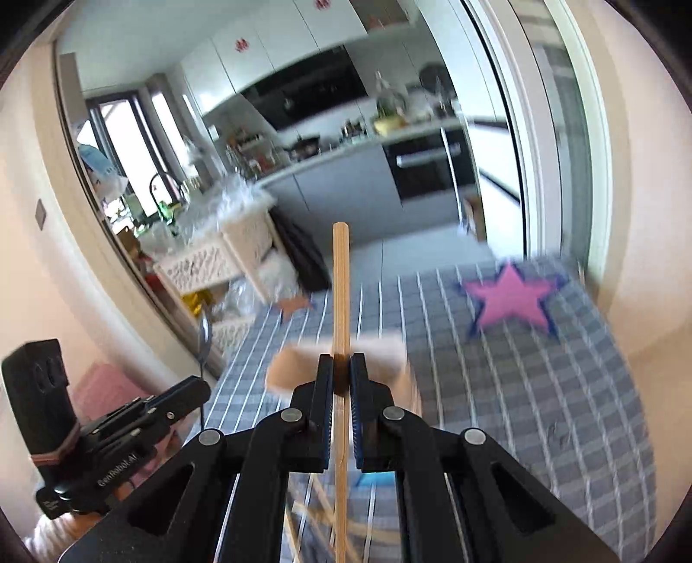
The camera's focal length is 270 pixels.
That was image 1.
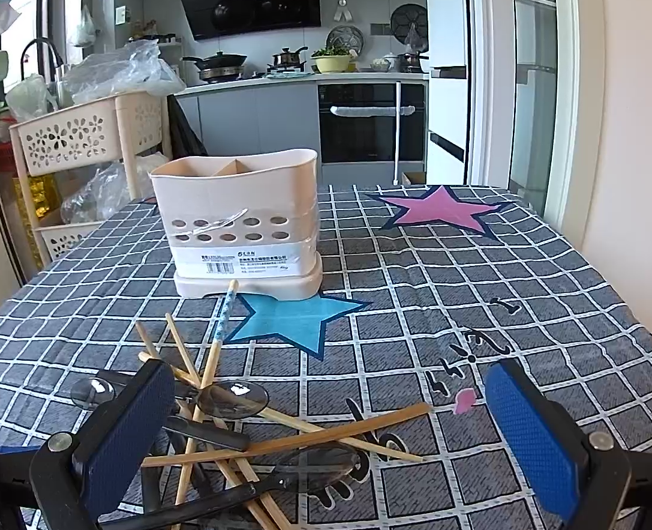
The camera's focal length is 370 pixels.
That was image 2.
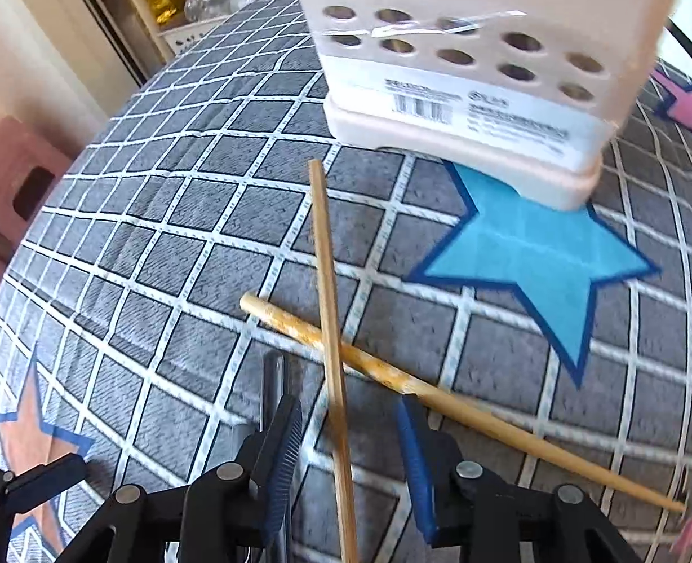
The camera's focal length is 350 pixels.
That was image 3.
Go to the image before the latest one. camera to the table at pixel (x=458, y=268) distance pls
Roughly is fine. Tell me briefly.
About 16 inches.
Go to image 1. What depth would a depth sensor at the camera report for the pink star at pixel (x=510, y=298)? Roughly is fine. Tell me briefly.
It's 16 inches away.
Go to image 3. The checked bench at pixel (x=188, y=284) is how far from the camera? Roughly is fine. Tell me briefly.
Around 7 inches.
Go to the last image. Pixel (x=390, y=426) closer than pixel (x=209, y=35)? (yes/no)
yes
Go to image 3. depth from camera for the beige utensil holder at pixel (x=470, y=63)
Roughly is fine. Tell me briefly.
It's roughly 4 inches from the lens.
